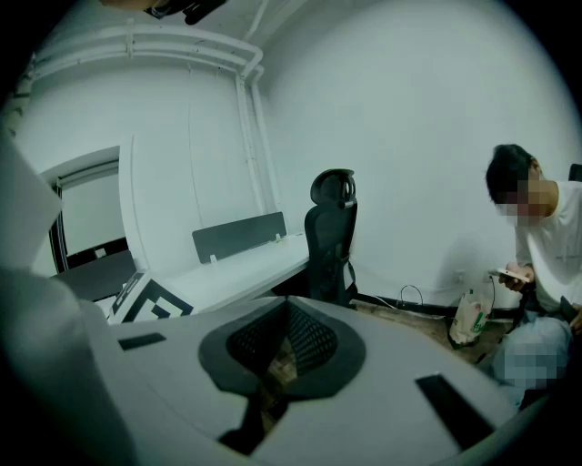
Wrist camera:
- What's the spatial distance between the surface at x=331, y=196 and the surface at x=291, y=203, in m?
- ~0.793 meters
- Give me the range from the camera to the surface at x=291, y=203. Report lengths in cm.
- Depth: 142.0 centimeters.
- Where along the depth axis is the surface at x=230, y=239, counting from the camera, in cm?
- 98.9 centimeters.
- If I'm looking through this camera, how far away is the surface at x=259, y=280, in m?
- Maybe 0.530 meters.
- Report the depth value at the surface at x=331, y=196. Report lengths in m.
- 0.657 meters from the camera.
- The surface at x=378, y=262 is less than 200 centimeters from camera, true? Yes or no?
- Yes
